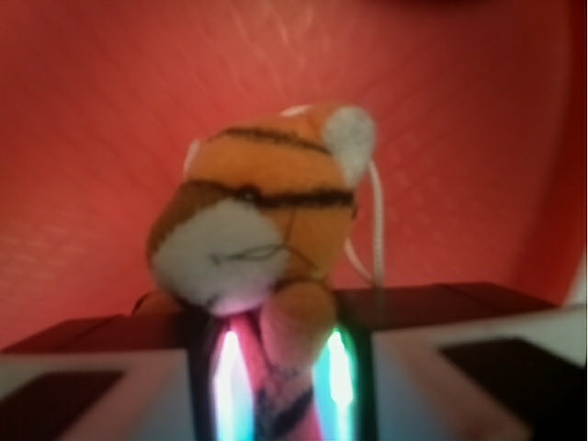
camera-to-spot at (545, 28) distance ... 0.090 meters.
Euclidean the spot at (530, 145)–the spot at (38, 203) ... 0.172 meters.
the spot at (12, 331) camera distance ... 0.105 meters.
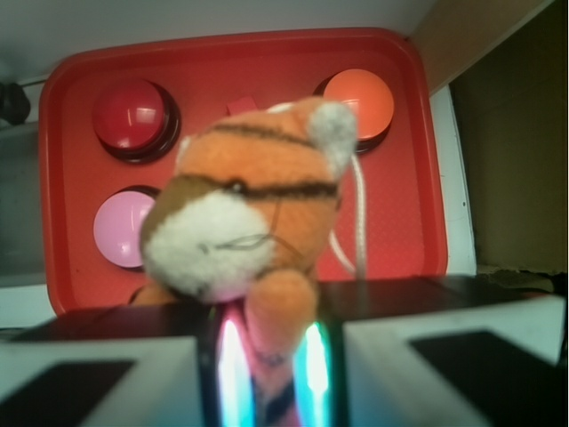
camera-to-spot at (235, 96) distance ... 0.310 meters.
Euclidean the spot at (231, 84)–the red tray at (61, 177) ... 0.206 meters.
the red tray at (61, 177) camera distance ... 0.298 meters.
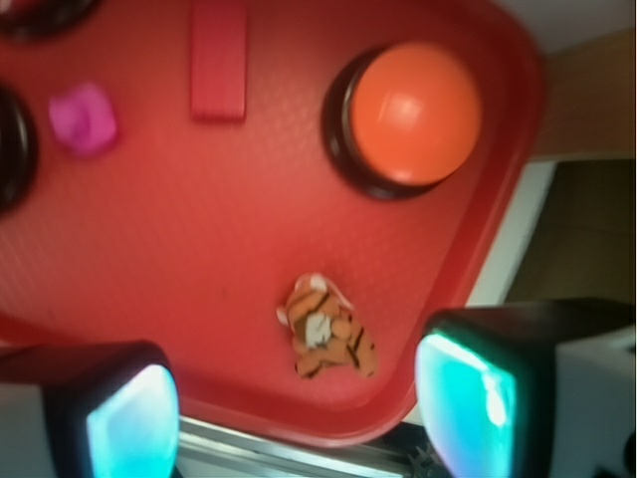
camera-to-spot at (448, 101) distance ... 0.169 meters.
Euclidean the tiger at (329, 339)–the spot at (448, 101) ... 0.142 meters.
the spot at (218, 120) camera distance ... 0.182 meters.
